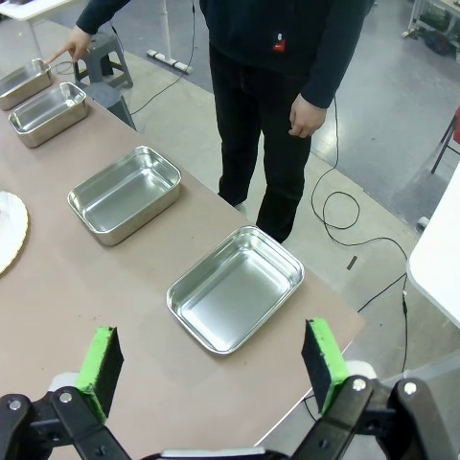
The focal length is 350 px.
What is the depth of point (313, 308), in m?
0.51
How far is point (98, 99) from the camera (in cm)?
157.3
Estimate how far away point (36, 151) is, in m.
0.73
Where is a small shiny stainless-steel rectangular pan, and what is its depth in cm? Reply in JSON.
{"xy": [230, 292], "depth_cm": 53.2}
